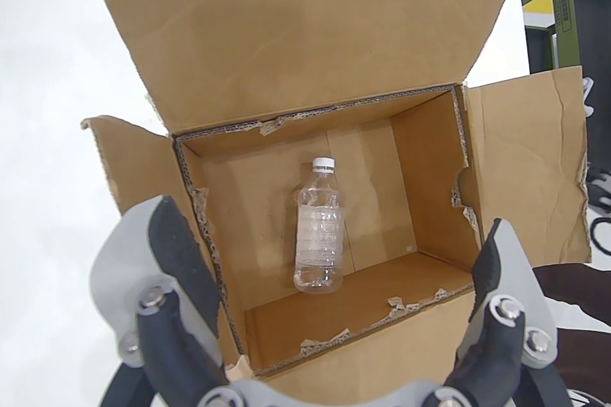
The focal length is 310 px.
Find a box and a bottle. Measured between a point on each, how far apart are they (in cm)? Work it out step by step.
Box: pixel (264, 69), depth ≈ 22.9 cm
Bottle: pixel (318, 252), depth ≈ 38.6 cm
Difference in the image plane ≈ 16.4 cm
Depth difference = 38.6 - 22.9 = 15.7 cm
Distance = √(difference in the image plane² + depth difference²) = √(16.4² + 15.7²) = 22.7 cm
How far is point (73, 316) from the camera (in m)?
0.366
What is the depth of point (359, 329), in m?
0.323
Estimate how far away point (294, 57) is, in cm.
23.0
